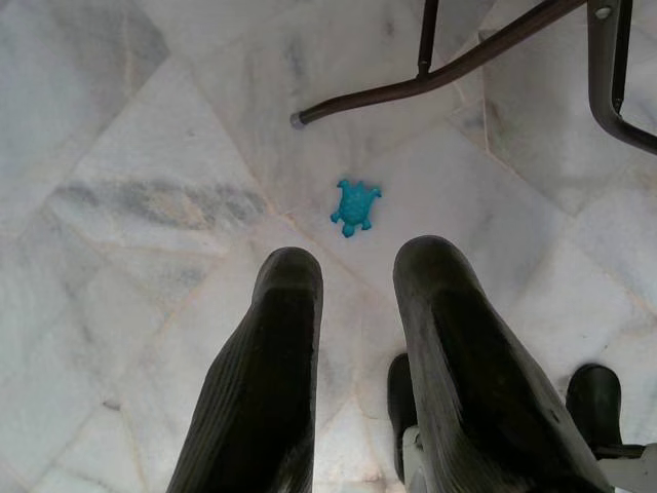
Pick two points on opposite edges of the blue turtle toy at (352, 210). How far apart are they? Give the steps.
Physical size ≈ 8.7 cm
Edge pixels: (344, 236), (362, 181)
Apparent size = √((362 − 344)² + (236 − 181)²) = 58 px
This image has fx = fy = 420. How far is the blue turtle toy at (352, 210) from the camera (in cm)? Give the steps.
Depth = focal length × physical size ÷ apparent size = 420 × 8.7 ÷ 58 = 63.0 cm
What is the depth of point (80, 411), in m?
0.641
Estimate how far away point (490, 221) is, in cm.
62.1
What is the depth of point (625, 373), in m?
0.594
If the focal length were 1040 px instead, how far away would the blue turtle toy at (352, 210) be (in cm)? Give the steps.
Depth = focal length × physical size ÷ apparent size = 1040 × 8.7 ÷ 58 = 156.0 cm
